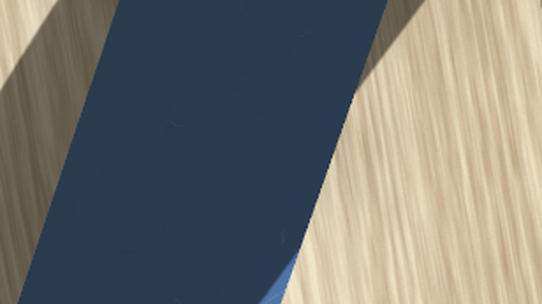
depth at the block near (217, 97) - 6 inches
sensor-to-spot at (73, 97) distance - 8 inches
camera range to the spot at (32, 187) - 8 inches
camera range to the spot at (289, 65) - 7 inches
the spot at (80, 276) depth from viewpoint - 7 inches
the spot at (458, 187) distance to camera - 9 inches
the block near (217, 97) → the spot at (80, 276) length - 2 inches
